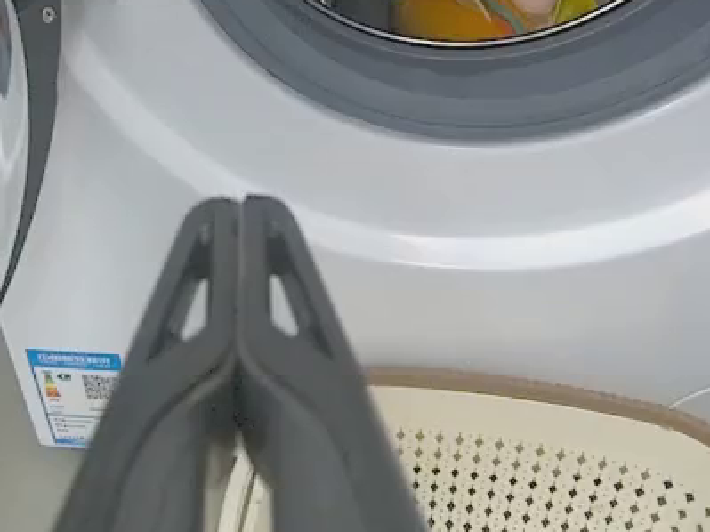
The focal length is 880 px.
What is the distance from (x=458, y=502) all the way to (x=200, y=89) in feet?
1.136

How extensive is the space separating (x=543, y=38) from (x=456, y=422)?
0.252 meters

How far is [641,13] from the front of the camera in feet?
1.601

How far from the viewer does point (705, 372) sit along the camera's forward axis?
58.6 centimetres

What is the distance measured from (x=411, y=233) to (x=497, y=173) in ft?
0.208

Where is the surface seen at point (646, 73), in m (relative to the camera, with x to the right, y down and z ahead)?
(0.150, -0.100, 0.462)

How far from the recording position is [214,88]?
18.51 inches

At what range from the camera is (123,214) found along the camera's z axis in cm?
50.9

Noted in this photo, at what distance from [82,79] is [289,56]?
112 mm

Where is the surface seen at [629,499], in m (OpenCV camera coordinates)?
(0.174, 0.149, 0.603)

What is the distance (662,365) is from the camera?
0.583 metres

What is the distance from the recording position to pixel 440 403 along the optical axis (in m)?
0.586

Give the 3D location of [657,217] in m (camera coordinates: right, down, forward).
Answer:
(0.170, -0.028, 0.516)

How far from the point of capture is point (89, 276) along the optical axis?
1.790 ft

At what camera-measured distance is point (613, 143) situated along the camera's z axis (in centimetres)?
49.1

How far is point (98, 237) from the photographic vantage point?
522 millimetres
